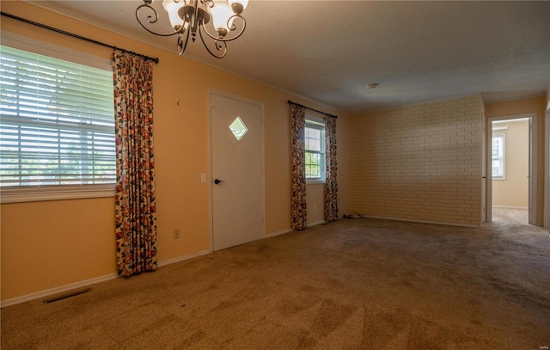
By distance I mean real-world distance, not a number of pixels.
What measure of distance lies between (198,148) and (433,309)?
300cm

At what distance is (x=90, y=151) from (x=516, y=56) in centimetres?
512

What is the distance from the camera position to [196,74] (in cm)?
354

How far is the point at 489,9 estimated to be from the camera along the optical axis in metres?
2.46

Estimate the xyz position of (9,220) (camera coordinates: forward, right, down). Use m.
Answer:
(2.23, -2.18, 0.37)

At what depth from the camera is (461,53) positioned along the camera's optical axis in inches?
133

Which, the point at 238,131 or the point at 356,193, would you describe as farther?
the point at 356,193

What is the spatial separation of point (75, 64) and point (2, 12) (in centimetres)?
56

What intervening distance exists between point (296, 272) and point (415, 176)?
4227mm

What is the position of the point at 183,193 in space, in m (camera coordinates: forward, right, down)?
(3.37, -1.14, 0.22)

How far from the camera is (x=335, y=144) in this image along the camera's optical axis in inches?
238

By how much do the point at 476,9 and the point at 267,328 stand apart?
10.6 feet

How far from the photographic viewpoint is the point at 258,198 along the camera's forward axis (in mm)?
4398

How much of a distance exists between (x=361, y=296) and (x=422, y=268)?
109 centimetres

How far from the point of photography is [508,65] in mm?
3762

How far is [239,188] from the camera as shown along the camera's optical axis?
4.09 meters

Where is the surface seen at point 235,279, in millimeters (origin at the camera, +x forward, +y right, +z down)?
(2752, -405, 1063)

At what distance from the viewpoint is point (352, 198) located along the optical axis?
22.5ft

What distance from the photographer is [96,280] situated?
8.79 feet

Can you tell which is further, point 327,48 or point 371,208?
point 371,208

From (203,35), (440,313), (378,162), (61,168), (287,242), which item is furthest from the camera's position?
(378,162)

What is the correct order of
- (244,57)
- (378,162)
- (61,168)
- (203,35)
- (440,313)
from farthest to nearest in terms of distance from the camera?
(378,162) > (244,57) > (203,35) > (61,168) > (440,313)

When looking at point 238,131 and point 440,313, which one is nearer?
point 440,313
